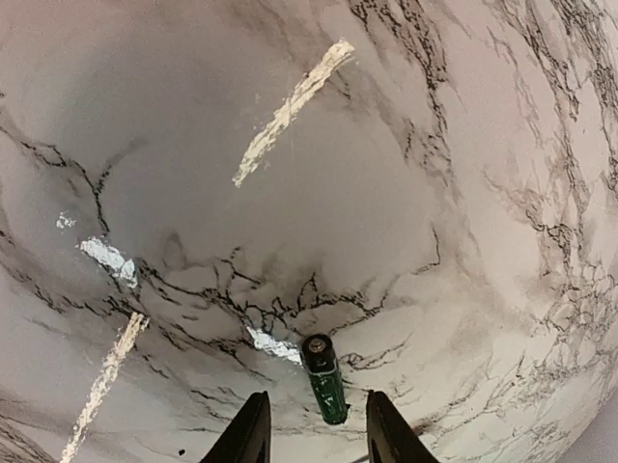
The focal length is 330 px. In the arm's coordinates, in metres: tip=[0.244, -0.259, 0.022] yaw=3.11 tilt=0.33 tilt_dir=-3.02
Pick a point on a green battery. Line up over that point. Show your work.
Green battery: pixel (321, 362)
Spot straight below the gripper: (302, 373)
Offset right in the image ~ 0.006 m
Offset up in the image ~ 0.006 m
Image right, in the arm's axes = (cos(yaw), sin(yaw)) = (cos(3.11), sin(3.11)) = (-1.000, 0.032)
Image up, in the arm's axes = (-sin(yaw), cos(yaw)) = (-0.032, -1.000)
Move = offset right * image right + offset up * image up = 0.006 * (-1.000, 0.032) + 0.006 * (-0.032, -1.000) = (-0.006, -0.006) m
New position = tip + move = (0.244, -0.259) + (-0.006, -0.006) = (0.238, -0.265) m
Distance to move = sqrt((-0.006)**2 + (-0.006)**2) = 0.008 m
Lined up already (within 0.02 m)? 0.008 < 0.02, so yes
